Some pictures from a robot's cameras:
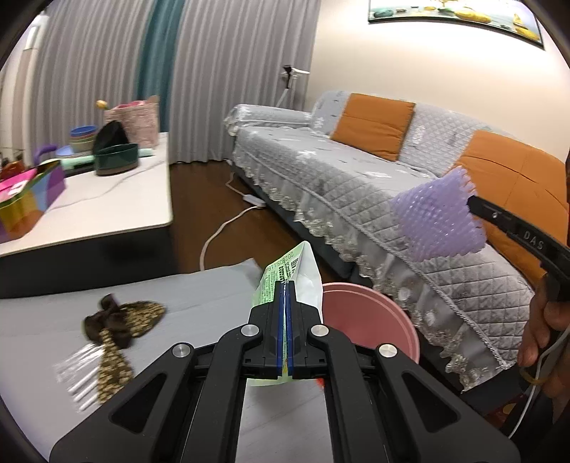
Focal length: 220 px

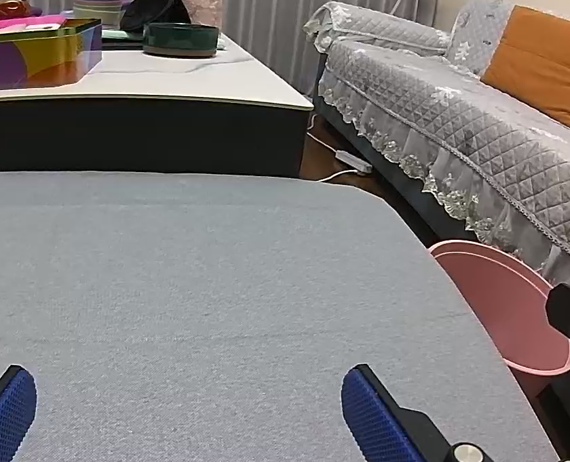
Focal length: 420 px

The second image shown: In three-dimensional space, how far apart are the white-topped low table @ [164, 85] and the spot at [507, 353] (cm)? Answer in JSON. {"value_cm": 63.4}
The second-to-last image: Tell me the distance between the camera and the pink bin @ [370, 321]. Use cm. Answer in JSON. {"value_cm": 42.2}
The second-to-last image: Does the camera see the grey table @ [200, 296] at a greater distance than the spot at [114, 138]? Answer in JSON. {"value": false}
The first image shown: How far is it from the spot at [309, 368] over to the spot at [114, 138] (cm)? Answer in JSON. {"value_cm": 74.7}
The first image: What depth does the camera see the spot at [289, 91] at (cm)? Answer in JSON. {"value_cm": 189.8}
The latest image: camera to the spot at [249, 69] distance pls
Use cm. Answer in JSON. {"value_cm": 67.8}
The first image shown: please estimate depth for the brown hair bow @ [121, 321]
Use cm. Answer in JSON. {"value_cm": 20.7}
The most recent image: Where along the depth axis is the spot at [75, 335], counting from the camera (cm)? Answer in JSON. {"value_cm": 25.8}
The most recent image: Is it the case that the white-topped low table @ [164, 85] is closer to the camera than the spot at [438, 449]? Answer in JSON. {"value": false}
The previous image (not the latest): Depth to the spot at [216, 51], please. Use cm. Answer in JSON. {"value_cm": 145.8}
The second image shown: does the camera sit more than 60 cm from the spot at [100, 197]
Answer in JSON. {"value": false}
